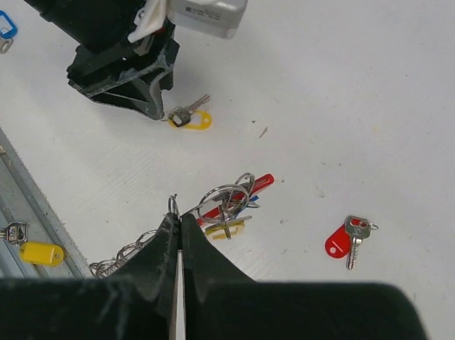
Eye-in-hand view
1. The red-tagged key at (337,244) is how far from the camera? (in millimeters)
333 millimeters.
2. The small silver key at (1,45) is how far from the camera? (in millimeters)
414 millimeters.
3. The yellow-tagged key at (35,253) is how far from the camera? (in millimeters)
351 millimeters.
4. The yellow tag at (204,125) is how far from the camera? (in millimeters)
373 millimeters.
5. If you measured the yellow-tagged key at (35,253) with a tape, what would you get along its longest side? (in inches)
2 inches.
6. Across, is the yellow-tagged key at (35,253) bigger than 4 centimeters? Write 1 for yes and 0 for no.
0
